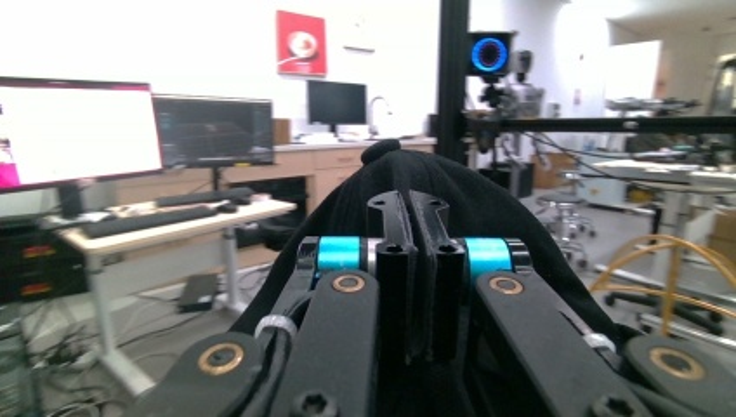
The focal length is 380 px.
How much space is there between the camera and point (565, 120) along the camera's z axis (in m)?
1.062

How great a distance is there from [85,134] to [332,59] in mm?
2400

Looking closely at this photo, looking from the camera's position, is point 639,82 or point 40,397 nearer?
point 40,397

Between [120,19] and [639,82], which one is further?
[639,82]

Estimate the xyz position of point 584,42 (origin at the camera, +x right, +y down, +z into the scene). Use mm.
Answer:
(2978, -2288, 5162)

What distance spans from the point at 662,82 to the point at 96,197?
20.161ft

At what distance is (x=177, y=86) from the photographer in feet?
8.671

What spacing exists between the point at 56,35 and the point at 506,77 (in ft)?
8.514

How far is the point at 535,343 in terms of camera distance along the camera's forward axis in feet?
0.187

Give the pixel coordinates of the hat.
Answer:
[486,209]

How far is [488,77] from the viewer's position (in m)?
1.145

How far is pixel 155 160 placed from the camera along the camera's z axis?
1.553 meters

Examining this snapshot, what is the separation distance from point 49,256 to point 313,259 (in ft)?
9.184

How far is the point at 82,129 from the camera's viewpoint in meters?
1.350

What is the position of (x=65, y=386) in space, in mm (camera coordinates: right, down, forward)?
(-1183, 695, 1459)

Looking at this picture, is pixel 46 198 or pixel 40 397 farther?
pixel 46 198

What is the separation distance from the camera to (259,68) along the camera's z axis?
2.992m

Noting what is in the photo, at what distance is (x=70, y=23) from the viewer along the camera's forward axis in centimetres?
225.4
